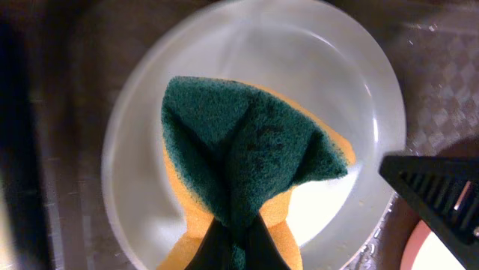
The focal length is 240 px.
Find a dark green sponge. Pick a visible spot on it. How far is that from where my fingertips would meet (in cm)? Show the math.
Where the fingertips would meet: pixel (237, 221), depth ≈ 9.5 cm
Dark green sponge: pixel (248, 148), depth ≈ 8.4 cm
Ahead = object depth - fingertip depth = 8.4 - 9.5 = -1.1 cm
Right of the fingertips ≈ 0.4 cm
Down from the fingertips ≈ -2.9 cm
Distance = √(ahead² + right² + down²) = √((-1.1)² + 0.4² + (-2.9)²) = 3.1 cm
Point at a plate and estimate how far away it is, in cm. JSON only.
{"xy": [287, 45], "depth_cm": 15.7}
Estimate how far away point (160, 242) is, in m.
0.17
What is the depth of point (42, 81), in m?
0.13
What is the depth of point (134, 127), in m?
0.15
